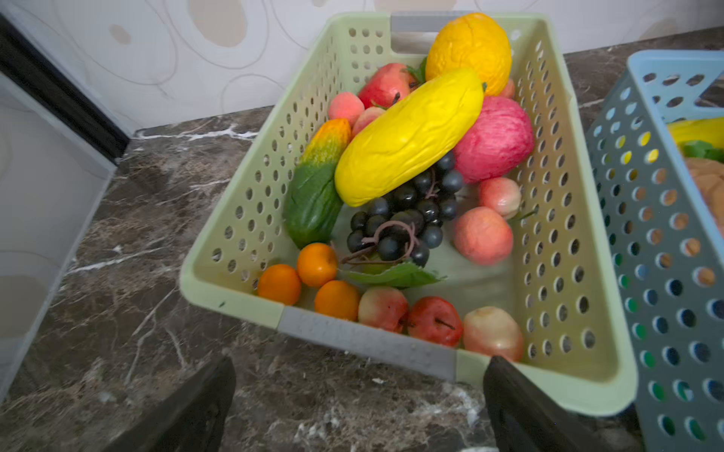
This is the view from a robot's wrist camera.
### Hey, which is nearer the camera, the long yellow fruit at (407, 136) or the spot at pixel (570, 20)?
The long yellow fruit at (407, 136)

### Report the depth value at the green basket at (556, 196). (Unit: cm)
About 15.9 cm

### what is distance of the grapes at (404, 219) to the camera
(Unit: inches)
About 6.8 in

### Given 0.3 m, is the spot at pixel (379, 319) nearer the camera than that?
Yes

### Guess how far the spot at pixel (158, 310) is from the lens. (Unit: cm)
About 21.8 cm

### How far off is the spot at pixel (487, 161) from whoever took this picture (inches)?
About 8.0 in

